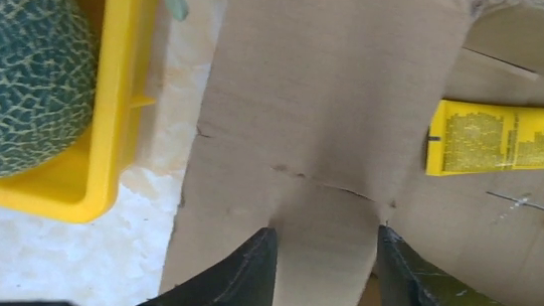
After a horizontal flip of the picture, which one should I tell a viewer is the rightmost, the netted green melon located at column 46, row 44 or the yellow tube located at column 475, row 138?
the netted green melon
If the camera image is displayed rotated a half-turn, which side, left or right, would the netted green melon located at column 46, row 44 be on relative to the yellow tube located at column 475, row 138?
right
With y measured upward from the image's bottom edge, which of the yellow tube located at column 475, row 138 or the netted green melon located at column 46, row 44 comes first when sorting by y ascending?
the yellow tube
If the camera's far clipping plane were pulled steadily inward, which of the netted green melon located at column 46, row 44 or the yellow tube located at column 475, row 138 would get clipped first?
the yellow tube
